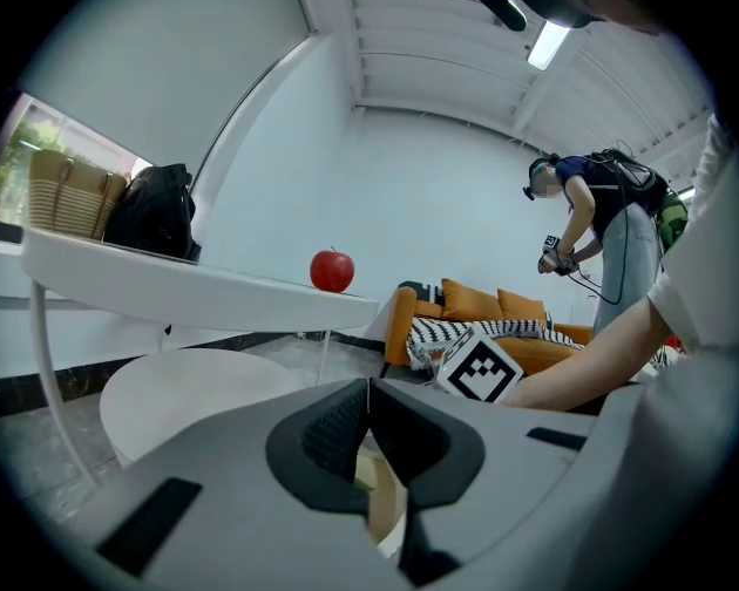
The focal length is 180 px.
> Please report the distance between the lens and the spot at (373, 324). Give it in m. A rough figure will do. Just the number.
1.6
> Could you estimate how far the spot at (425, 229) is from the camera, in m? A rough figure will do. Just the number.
1.6
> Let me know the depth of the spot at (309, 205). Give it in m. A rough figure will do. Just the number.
1.3
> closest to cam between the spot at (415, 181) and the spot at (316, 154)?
spot at (316, 154)
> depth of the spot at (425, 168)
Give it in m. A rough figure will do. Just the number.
1.6
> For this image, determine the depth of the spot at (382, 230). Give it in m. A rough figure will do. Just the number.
1.6
